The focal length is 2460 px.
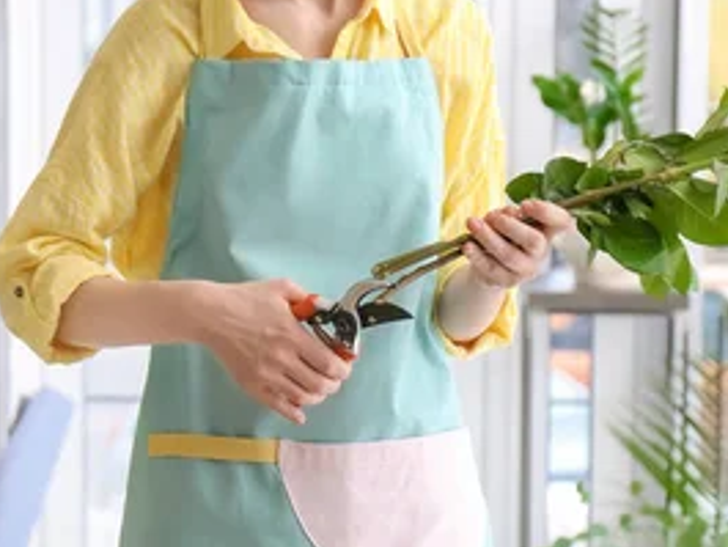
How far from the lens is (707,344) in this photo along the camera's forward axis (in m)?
5.11

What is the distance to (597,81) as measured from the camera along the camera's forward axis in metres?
4.75

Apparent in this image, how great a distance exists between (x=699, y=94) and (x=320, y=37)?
9.07 feet

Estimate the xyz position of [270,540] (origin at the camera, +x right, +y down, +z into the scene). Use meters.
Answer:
(-0.09, 0.25, 2.29)

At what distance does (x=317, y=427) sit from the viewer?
2.31 meters

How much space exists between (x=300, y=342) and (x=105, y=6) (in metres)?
3.05

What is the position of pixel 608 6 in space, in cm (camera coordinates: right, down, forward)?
(50, -54, 504)

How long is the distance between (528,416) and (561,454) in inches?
16.9

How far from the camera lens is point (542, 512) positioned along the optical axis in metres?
5.16

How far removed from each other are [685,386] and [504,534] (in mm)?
568

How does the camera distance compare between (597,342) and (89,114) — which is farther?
(597,342)

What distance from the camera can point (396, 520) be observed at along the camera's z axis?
2318 mm

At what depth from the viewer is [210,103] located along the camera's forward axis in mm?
2298

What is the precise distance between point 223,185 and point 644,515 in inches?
113

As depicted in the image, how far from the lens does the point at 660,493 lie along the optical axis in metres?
5.07

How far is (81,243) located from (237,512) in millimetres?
293

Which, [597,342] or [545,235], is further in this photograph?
[597,342]

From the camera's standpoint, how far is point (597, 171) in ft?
6.82

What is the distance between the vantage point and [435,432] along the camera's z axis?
2.37 metres

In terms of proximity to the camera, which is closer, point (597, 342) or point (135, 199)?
point (135, 199)

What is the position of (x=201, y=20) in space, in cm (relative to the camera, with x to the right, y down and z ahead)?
(-15, -24, 232)
